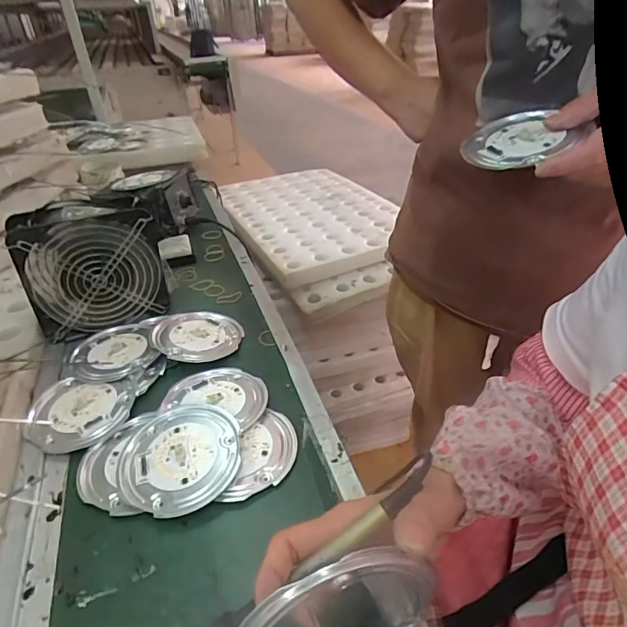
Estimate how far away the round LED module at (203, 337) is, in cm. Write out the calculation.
Edges: (151, 336), (244, 336)
True size ≈ 11.2 cm
Size in pixels = 244 - 151 = 93 px
Focal length ≈ 440 px
Distance from the camera = focal length * true size / size in pixels = 440 * 11.2 / 93 = 53.0 cm
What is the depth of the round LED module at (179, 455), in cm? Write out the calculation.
Edges: (118, 461), (241, 461)
True size ≈ 10.8 cm
Size in pixels = 241 - 118 = 123 px
Distance from the camera = focal length * true size / size in pixels = 440 * 10.8 / 123 = 38.6 cm
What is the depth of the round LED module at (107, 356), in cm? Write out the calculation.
Edges: (68, 372), (152, 341)
True size ≈ 10.3 cm
Size in pixels = sqrt((152 - 68)^2 + (372 - 341)^2) = 90 px
Distance from the camera = focal length * true size / size in pixels = 440 * 10.3 / 90 = 50.4 cm
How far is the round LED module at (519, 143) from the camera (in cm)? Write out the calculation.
Edges: (461, 156), (594, 122)
True size ≈ 12.5 cm
Size in pixels = sqrt((594 - 461)^2 + (156 - 122)^2) = 137 px
Distance from the camera = focal length * true size / size in pixels = 440 * 12.5 / 137 = 40.1 cm
